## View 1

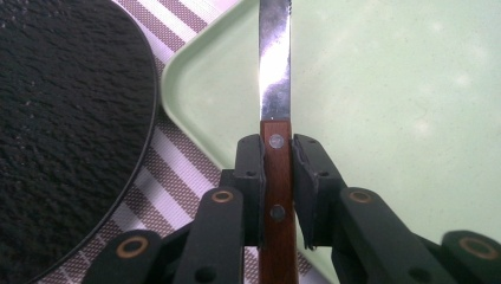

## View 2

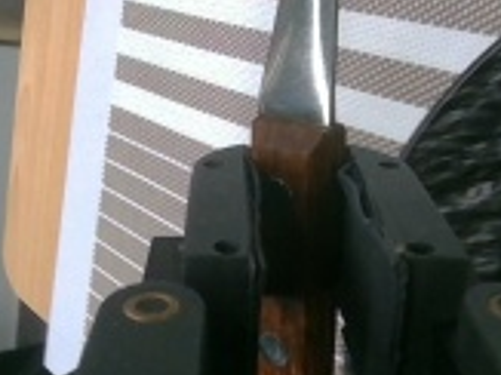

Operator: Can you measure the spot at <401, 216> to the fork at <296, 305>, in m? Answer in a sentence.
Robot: The Euclidean distance from the spot at <401, 216> to the fork at <296, 305> measures 0.021 m.
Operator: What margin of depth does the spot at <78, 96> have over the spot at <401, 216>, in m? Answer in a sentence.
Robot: In this image, the spot at <78, 96> is behind the spot at <401, 216> by roughly 0.220 m.
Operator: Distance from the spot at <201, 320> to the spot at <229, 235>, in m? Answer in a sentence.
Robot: The real-world distance between the spot at <229, 235> and the spot at <201, 320> is approximately 0.014 m.
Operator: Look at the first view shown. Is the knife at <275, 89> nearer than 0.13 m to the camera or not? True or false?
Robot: True.
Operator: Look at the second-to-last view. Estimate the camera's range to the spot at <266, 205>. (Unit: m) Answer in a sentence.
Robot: In camera coordinates, the spot at <266, 205> has a depth of 0.089 m.
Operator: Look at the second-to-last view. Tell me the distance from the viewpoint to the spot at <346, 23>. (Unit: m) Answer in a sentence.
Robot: The camera is separated from the spot at <346, 23> by 0.184 m.
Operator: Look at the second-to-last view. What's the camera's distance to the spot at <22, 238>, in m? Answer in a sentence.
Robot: The spot at <22, 238> is at a depth of 0.138 m.
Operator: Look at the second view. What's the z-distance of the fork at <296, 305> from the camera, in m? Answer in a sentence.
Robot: The fork at <296, 305> appears at a camera distance of 0.097 m.
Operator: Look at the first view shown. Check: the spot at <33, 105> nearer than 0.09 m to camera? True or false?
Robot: False.
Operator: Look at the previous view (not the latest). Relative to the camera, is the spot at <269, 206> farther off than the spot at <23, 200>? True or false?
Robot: False.
